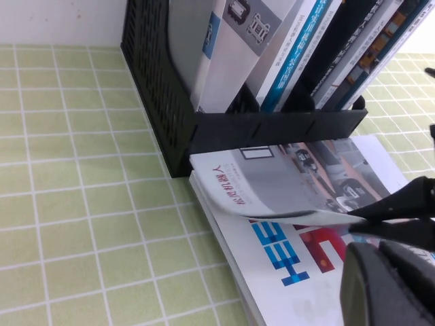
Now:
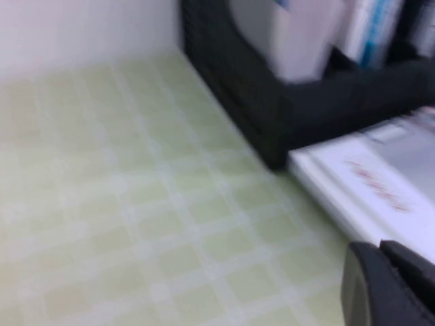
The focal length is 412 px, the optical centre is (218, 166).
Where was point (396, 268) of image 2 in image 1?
on the gripper
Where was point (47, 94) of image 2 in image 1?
out of view
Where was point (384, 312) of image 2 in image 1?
on the gripper
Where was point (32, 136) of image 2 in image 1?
out of view
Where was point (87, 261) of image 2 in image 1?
out of view
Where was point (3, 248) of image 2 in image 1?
out of view
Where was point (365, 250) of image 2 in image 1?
on the gripper
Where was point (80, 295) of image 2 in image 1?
out of view
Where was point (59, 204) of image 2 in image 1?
out of view
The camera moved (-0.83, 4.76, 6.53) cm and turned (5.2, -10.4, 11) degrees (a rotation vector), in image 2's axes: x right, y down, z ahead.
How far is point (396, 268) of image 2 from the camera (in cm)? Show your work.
Same point in image 1: it moves with the camera, so can't triangulate
Estimated depth ≈ 9.6 cm
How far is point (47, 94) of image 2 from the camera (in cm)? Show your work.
Same point in image 1: out of view, so can't triangulate
Estimated depth ≈ 54.4 cm
